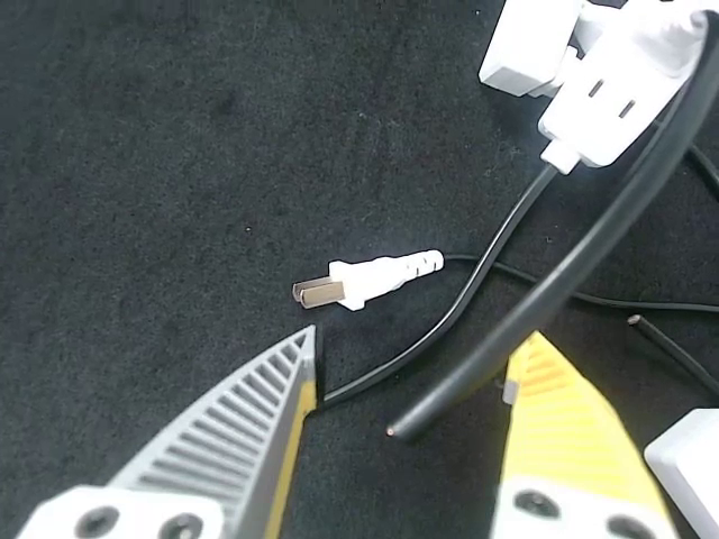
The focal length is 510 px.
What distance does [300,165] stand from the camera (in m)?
0.192

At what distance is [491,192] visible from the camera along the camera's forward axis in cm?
19.3

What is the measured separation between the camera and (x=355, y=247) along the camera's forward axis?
0.186 meters

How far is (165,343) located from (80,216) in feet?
0.185

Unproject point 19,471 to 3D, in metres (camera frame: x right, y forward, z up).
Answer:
(-0.106, 0.166, -0.067)

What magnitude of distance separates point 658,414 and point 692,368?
2.1cm

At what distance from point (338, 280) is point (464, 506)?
0.085 m

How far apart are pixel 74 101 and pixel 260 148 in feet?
0.238

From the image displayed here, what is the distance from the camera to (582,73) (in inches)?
6.80

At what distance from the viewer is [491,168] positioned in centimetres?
19.5

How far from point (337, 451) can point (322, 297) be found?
53mm

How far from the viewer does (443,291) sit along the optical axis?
184 millimetres

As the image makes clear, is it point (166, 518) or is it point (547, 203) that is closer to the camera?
point (166, 518)

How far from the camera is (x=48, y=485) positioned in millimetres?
165

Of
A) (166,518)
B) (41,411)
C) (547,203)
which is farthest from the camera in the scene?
(547,203)

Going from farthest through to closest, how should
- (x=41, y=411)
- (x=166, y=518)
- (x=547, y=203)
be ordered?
(x=547, y=203) → (x=41, y=411) → (x=166, y=518)

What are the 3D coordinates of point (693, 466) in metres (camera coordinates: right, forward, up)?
(0.109, 0.161, -0.064)

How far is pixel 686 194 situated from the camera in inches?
7.75

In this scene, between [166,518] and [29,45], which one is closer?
[166,518]

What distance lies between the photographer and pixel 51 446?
168 mm

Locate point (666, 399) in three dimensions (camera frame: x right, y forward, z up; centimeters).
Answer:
(11.2, 18.0, -4.8)

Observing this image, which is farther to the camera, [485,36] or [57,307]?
[485,36]

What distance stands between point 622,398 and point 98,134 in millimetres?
212
